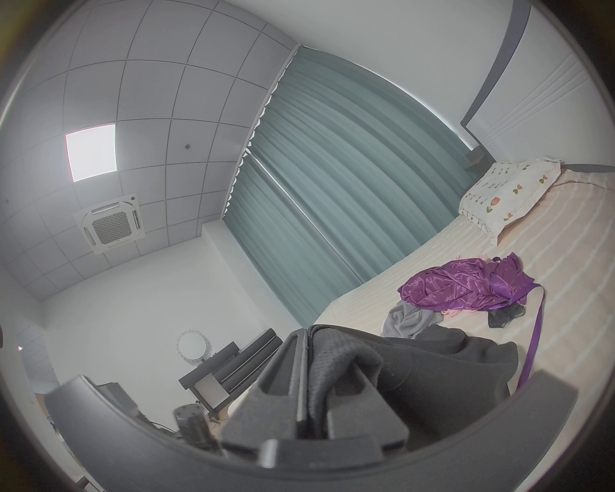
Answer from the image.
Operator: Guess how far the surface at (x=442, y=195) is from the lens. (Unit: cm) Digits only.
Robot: 116.5
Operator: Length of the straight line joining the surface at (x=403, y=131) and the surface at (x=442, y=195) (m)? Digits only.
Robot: 0.659
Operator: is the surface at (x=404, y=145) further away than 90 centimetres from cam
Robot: Yes
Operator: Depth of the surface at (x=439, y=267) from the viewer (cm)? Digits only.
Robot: 48.7
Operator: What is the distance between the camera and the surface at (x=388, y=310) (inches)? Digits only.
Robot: 28.7
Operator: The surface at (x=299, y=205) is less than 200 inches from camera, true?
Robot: Yes
